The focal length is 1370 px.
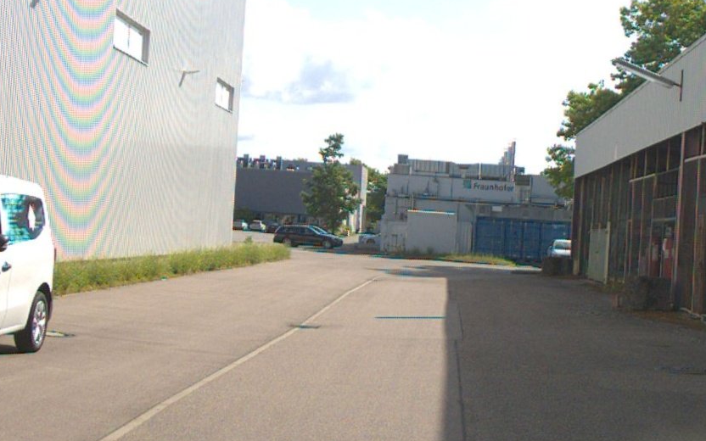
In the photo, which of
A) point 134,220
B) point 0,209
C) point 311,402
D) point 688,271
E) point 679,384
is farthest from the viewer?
point 134,220

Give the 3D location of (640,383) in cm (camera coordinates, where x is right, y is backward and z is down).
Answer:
(308, -1472, 167)

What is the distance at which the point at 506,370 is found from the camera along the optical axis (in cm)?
1550

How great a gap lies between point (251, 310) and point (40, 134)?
316 inches

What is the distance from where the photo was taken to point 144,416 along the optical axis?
11.1 meters

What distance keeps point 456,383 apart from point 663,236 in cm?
2210

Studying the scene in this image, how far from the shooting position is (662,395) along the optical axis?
13.6 m

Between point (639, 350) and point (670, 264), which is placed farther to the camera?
point (670, 264)

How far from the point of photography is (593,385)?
1430cm

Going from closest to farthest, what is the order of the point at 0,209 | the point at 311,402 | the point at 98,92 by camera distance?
the point at 311,402
the point at 0,209
the point at 98,92

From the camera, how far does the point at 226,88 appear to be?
186 ft

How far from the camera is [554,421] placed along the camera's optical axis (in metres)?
11.5

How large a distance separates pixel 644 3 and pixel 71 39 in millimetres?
40738

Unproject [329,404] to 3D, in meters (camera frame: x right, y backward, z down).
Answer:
(-0.20, -11.98, 1.54)

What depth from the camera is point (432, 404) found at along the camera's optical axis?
40.1ft

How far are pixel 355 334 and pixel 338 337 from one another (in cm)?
59

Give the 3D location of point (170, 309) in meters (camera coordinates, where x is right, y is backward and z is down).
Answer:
(-3.19, -23.91, 1.48)

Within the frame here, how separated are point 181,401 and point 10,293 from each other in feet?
8.67

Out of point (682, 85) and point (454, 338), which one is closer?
point (454, 338)

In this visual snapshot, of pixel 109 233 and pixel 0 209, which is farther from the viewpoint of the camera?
pixel 109 233

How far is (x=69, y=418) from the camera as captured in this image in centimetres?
1052

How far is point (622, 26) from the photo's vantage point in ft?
221

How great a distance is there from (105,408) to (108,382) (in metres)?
1.58
